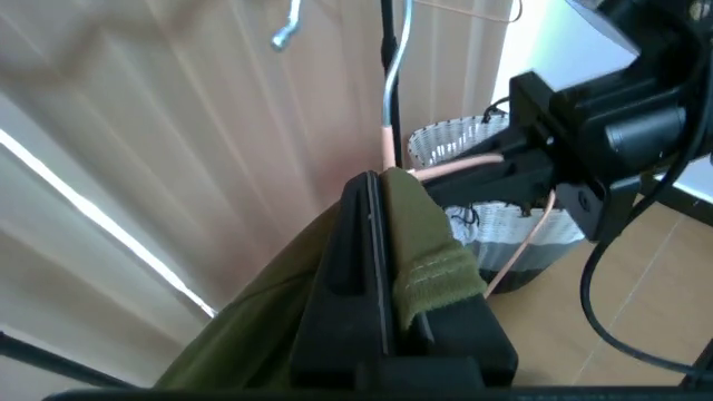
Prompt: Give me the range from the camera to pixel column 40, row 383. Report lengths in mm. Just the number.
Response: 789

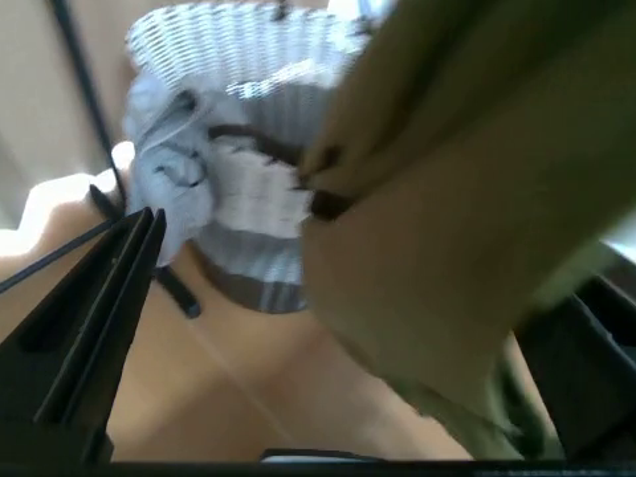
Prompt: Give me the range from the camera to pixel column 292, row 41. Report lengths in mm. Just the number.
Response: 716

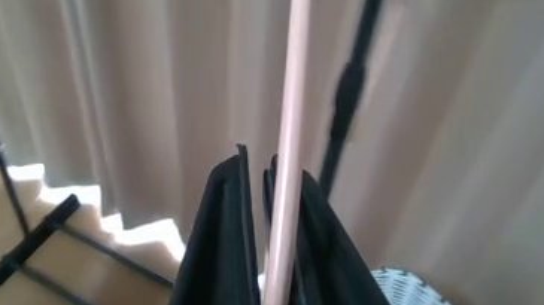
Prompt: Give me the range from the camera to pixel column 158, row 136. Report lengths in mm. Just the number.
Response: 1056

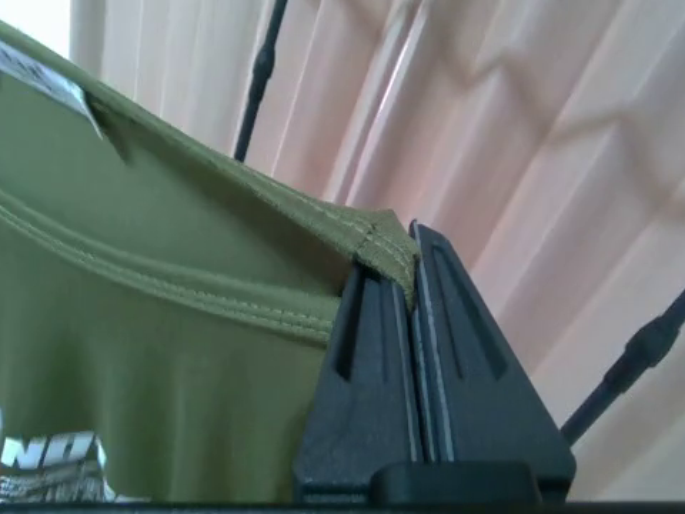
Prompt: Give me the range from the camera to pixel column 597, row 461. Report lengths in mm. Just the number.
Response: 760

